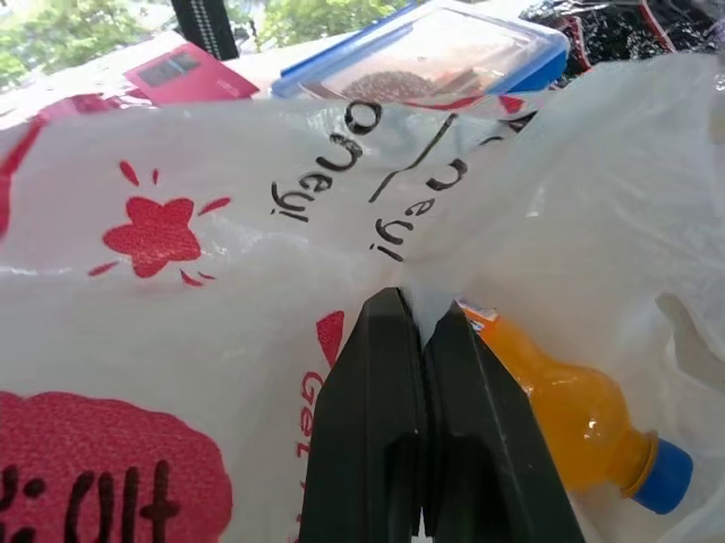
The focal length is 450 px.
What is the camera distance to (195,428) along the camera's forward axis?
92mm

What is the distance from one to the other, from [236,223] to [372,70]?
261 mm

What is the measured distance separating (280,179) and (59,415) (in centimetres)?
7.5

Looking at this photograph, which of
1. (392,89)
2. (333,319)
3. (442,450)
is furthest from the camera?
(392,89)

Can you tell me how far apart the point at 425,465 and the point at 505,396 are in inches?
0.61

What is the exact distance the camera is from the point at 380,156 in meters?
0.117

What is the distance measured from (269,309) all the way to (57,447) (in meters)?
0.052

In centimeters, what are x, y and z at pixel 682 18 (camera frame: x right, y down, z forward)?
(25.9, -20.6, 35.4)

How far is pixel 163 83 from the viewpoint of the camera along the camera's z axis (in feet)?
1.050

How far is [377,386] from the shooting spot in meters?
0.066

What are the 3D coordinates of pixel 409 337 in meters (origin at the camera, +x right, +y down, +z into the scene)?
(0.008, 0.011, 0.075)

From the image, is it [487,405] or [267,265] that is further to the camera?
[267,265]

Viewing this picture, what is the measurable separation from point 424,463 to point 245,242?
7.7 cm

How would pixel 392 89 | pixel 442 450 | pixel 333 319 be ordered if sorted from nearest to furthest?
1. pixel 442 450
2. pixel 333 319
3. pixel 392 89

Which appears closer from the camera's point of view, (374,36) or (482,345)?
(482,345)

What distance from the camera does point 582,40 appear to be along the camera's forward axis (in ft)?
1.190

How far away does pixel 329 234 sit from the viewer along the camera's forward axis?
0.386 feet

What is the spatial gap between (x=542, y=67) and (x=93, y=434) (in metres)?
0.320

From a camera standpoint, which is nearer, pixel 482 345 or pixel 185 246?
pixel 482 345

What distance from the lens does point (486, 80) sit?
0.295m

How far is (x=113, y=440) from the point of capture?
0.088m

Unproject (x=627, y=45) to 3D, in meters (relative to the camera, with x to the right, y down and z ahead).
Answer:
(0.217, -0.187, 0.358)

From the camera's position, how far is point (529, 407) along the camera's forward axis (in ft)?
0.214
